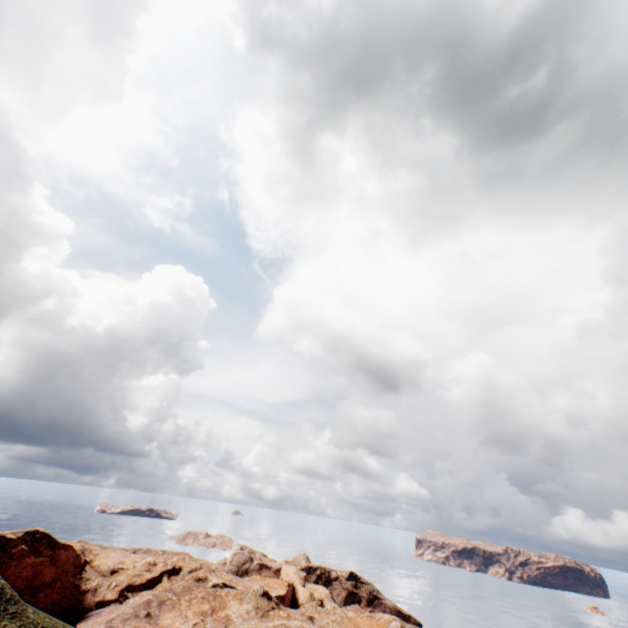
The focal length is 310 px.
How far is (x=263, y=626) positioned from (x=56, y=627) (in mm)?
21456

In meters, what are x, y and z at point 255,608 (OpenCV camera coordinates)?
(-8.91, 45.02, 47.94)

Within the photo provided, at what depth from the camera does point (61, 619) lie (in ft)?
125

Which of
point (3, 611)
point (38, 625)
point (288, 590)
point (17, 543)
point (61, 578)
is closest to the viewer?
point (3, 611)

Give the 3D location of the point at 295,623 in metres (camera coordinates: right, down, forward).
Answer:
(-2.49, 42.52, 43.12)

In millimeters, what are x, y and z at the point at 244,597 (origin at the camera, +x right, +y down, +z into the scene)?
(-11195, 45811, 50812)

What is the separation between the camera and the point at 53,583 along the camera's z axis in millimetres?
41844

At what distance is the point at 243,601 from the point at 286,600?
2077 cm

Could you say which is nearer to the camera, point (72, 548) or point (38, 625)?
point (38, 625)

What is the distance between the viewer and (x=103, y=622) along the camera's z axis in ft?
115

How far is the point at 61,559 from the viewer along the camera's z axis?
43844 mm

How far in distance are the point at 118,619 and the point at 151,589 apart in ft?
77.2

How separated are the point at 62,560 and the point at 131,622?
1652cm

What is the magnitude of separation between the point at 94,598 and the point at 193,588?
1401 cm

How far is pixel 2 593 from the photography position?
29.0 m

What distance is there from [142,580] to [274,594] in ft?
82.1

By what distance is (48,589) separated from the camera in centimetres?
4116

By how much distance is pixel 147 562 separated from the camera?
61156 mm

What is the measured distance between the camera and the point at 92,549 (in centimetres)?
6372

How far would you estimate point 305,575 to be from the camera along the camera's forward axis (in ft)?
257

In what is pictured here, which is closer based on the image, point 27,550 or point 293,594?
point 27,550

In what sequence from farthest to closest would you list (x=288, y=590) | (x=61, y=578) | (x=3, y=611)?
(x=288, y=590), (x=61, y=578), (x=3, y=611)

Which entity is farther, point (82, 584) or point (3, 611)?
point (82, 584)
